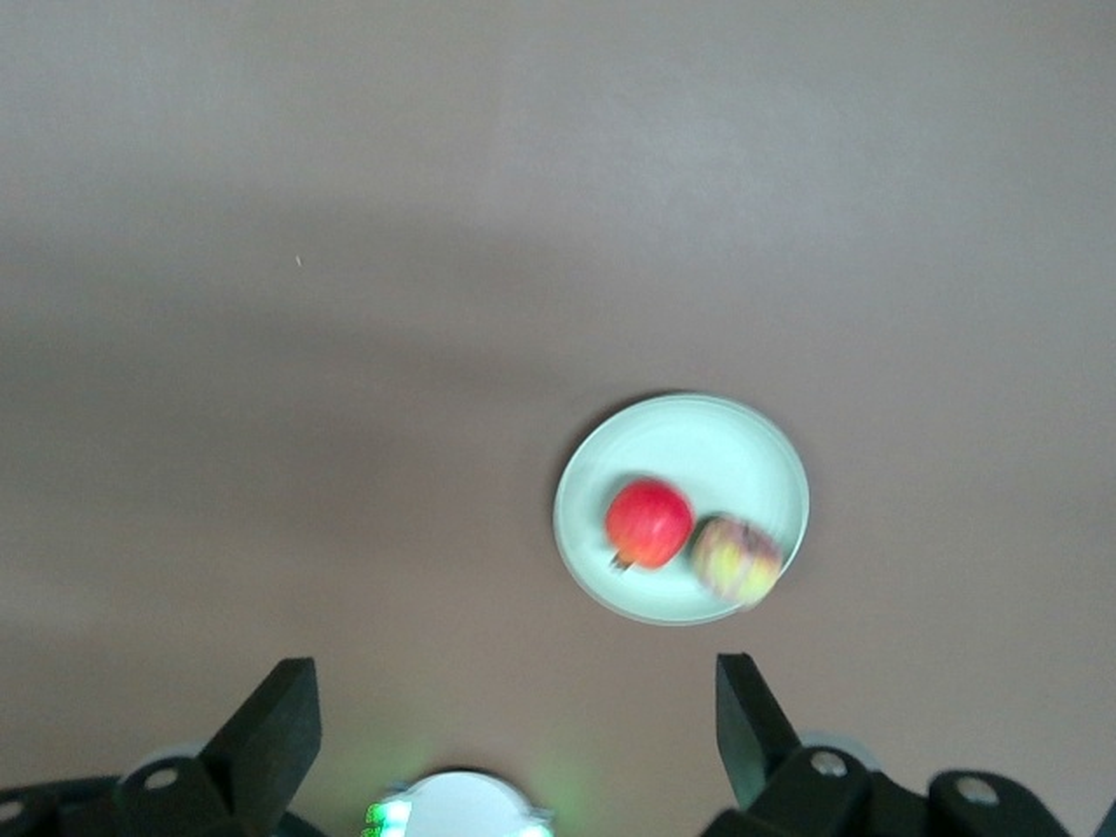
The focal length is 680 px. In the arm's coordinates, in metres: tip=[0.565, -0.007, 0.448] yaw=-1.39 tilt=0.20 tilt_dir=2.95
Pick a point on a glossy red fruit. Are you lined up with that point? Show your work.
Glossy red fruit: at (649, 522)
Where the gripper would land: (582, 336)
Gap right in the picture ≈ 0.058 m
Gap up in the picture ≈ -0.144 m
Picture right, in the arm's axes = (cos(yaw), sin(yaw)) = (cos(-1.39), sin(-1.39)) = (0.180, -0.984)
Picture up, in the arm's axes = (-sin(yaw), cos(yaw)) = (0.984, 0.180)
Move = gap right × picture right + gap up × picture up = 0.058 × (0.180, -0.984) + (-0.144) × (0.984, 0.180) = (-0.131, -0.083) m
Goal = tip + move = (0.565, -0.007) + (-0.131, -0.083) = (0.434, -0.090) m
Length of the move = √((-0.131)² + (-0.083)²) = 0.155 m
Lined up (within 0.02 m)? 0.155 ≥ 0.02, so no
